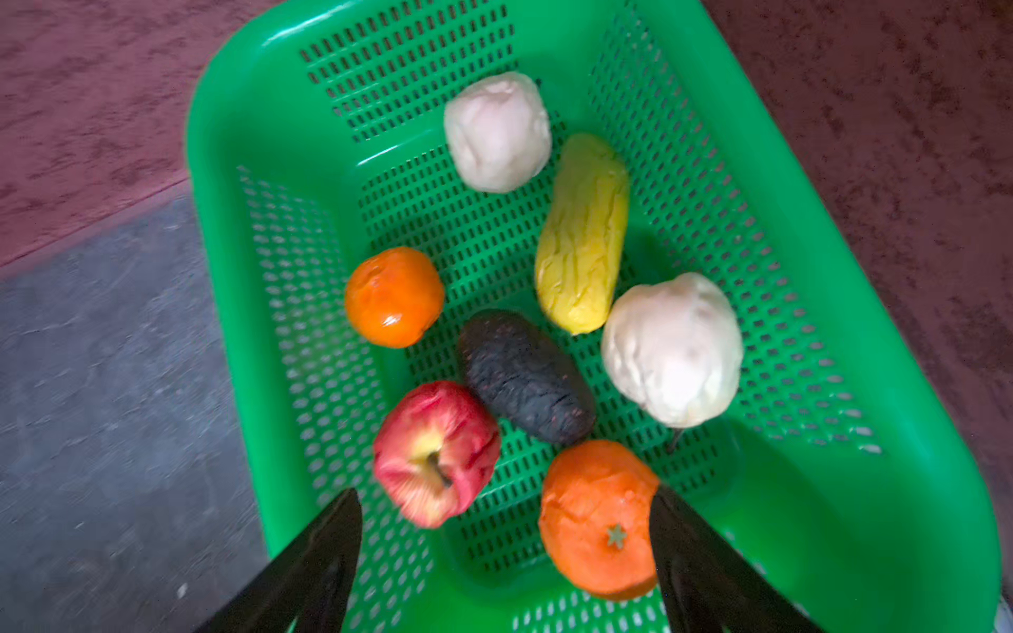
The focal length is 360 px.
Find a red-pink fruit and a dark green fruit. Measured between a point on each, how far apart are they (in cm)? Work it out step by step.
Red-pink fruit: pixel (438, 442), depth ≈ 18.0 cm
Dark green fruit: pixel (522, 376), depth ≈ 18.9 cm
Gap in the image plane ≈ 5.2 cm
Depth gap = 18.9 - 18.0 = 0.9 cm
Distance = √(gap in the image plane² + depth gap²) = √(5.2² + 0.9²) = 5.3 cm
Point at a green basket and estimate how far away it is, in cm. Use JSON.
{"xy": [831, 476], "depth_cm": 16.6}
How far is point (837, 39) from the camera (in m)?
0.208
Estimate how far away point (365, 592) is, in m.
0.167
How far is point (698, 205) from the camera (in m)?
0.195
